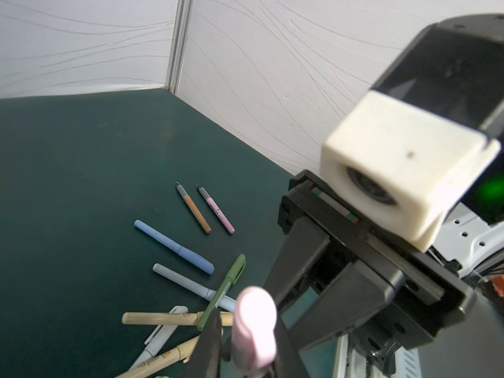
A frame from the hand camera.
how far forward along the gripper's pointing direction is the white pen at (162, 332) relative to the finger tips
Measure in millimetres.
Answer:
about 98 millimetres
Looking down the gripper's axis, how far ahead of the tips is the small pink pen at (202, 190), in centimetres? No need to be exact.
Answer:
about 34 centimetres
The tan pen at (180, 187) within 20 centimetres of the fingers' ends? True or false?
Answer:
false
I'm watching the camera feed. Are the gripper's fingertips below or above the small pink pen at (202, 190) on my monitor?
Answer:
below
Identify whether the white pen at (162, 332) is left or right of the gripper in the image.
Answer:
left
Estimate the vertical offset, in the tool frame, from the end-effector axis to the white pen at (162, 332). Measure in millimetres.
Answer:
down by 154 millimetres
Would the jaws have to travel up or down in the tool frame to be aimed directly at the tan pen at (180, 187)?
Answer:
down
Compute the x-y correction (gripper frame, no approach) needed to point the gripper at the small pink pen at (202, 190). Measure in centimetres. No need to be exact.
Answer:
left by 7 centimetres and down by 11 centimetres
